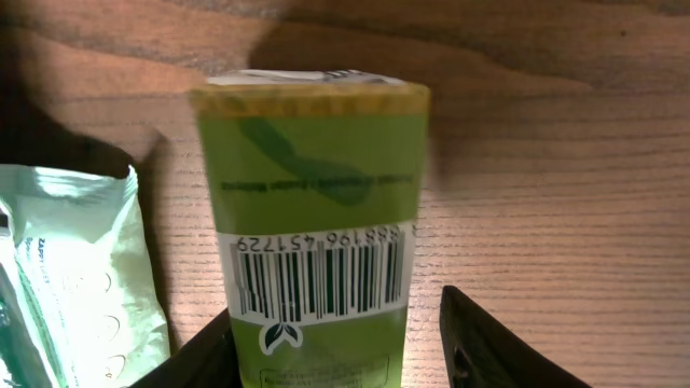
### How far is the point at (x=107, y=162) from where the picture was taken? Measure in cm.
12.1 centimetres

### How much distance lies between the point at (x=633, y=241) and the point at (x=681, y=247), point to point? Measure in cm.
1.7 centimetres

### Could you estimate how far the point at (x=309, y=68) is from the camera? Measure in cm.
10.7 centimetres

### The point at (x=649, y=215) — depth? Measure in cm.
11.9 centimetres

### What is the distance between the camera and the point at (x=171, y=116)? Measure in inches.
4.5 inches

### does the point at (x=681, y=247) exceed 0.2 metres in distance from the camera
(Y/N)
N

